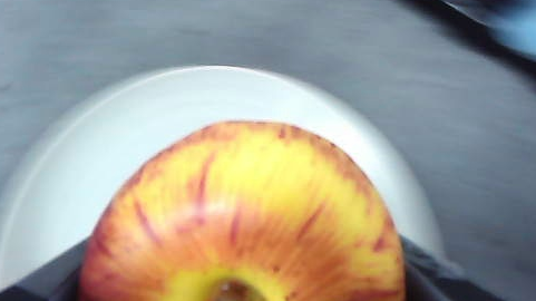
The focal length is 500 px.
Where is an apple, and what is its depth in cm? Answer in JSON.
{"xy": [247, 252], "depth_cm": 9.7}
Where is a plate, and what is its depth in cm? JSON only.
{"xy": [66, 180], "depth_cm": 27.9}
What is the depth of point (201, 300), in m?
0.099
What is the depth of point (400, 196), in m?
0.267
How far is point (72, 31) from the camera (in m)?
0.318
